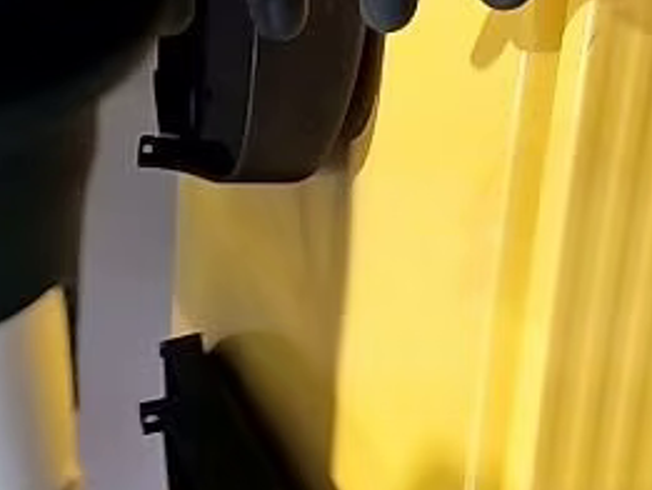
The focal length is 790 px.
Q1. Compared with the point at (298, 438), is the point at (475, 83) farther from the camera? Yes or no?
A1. No.

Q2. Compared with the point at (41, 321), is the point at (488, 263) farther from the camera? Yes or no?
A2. Yes.

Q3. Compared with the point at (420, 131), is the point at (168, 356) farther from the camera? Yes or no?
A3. Yes.

